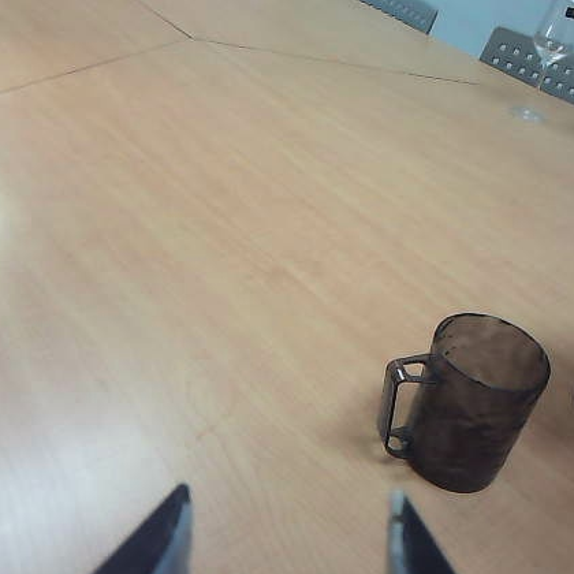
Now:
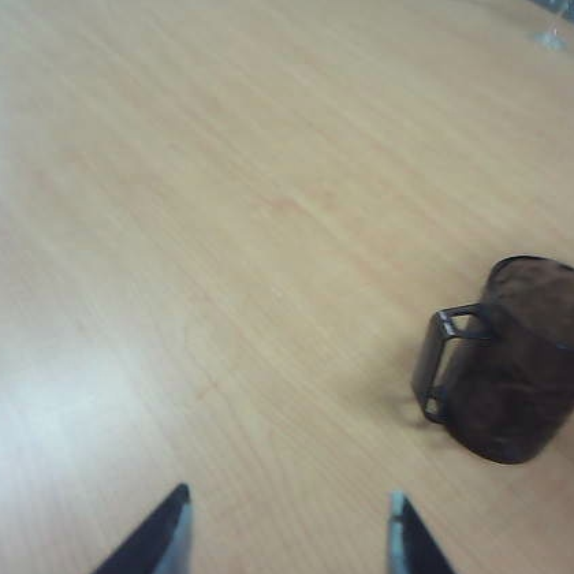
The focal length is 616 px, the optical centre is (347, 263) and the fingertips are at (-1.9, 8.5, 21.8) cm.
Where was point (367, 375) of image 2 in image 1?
[342, 419]
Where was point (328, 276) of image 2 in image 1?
[313, 335]
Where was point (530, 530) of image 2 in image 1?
[476, 548]
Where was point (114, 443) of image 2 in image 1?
[126, 475]
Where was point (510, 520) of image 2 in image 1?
[459, 539]
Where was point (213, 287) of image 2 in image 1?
[213, 347]
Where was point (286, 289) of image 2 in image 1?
[275, 346]
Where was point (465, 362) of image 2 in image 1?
[420, 405]
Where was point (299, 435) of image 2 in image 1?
[281, 469]
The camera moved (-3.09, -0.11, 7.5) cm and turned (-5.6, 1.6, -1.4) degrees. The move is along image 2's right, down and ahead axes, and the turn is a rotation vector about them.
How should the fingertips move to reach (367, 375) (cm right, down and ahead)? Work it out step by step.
Same point in image 1: (342, 419)
Lens distortion: small
With the camera's turn undone = (342, 419) rotated by (5.6, -1.6, 1.4) degrees = (322, 356)
Shift in x = 322 - 367 = -45 px
Pixels from centre = 322 - 347 = -25 px
Depth = (focal length · move right - pixels from centre · move ahead) / shift = (616 · (-3.09) - (-25) · 7.5) / (-45) = (-1903.44 - (-187.5)) / (-45) = -1715.94 / (-45) = 38.1 cm
Right of the camera = (x - centre x) · depth / focal length = (367 - 347) · 38.1 / 616 = 1.2 cm
Down from the camera = (y - centre y) · depth / focal length = (375 - 263) · 38.1 / 616 = 6.9 cm
Offset = (right, down, depth) - fingertips = (1.2, 6.9, 38.1) - (-1.9, 8.5, 21.8) = (3.1, -1.6, 16.3) cm
Between the fingers? no
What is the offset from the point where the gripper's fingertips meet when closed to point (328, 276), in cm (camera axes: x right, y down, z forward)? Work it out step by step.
Same point in image 1: (313, 335)
Lens distortion: small
With the camera's turn undone = (313, 335) rotated by (5.6, -1.6, 1.4) degrees = (295, 273)
Shift in x = 295 - 328 = -33 px
Pixels from centre = 295 - 347 = -52 px
Depth = (focal length · move right - pixels from centre · move ahead) / shift = (616 · (-3.09) - (-52) · 7.5) / (-33) = (-1903.44 - (-390)) / (-33) = -1513.44 / (-33) = 45.9 cm
Right of the camera = (x - centre x) · depth / focal length = (328 - 347) · 45.9 / 616 = -1.4 cm
Down from the camera = (y - centre y) · depth / focal length = (276 - 263) · 45.9 / 616 = 1.0 cm
Offset = (right, down, depth) - fingertips = (-1.4, 1.0, 45.9) - (-1.9, 8.5, 21.8) = (0.5, -7.5, 24.1) cm
Between the fingers? no
